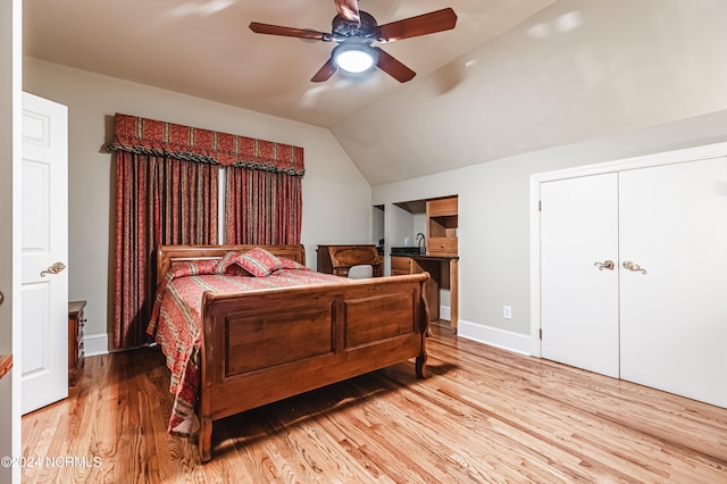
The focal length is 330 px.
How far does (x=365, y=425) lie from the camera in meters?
2.05

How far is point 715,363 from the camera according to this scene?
7.63 ft

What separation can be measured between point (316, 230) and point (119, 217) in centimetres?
232

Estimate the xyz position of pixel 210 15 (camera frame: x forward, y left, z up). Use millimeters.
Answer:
(2404, 1103, 1636)

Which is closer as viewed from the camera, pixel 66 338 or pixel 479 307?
pixel 66 338

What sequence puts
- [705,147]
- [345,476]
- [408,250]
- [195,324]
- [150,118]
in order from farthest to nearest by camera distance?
[408,250] > [150,118] > [705,147] > [195,324] > [345,476]

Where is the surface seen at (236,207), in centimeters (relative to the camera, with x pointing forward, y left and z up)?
(400, 152, 42)

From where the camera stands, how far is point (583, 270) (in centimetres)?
301

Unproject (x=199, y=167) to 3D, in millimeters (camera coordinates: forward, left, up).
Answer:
(3754, 1850, 838)

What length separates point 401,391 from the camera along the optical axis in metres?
2.53

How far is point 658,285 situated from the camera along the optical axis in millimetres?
2596

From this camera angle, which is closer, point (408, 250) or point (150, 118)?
point (150, 118)

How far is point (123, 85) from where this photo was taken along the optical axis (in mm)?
3430

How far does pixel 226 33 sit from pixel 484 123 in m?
2.48

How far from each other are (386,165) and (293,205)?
4.84ft

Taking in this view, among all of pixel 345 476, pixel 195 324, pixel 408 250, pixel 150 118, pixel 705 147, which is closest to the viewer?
pixel 345 476

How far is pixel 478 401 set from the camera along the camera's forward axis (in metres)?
2.35

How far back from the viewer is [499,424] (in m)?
2.07

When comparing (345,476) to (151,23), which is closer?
(345,476)

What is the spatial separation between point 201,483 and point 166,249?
2.54 m

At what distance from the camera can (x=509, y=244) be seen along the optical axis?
3.58 m

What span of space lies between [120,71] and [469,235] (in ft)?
13.2

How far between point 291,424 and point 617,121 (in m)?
3.35
